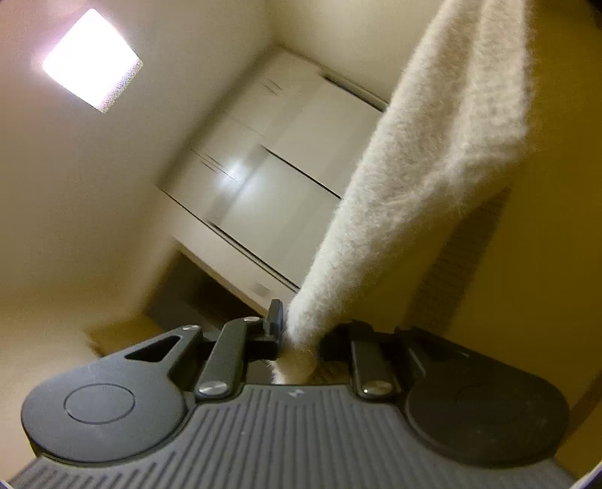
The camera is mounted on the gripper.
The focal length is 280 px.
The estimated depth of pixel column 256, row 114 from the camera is 210 cm.
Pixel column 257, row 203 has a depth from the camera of 209 cm.
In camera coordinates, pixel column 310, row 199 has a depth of 204 cm.
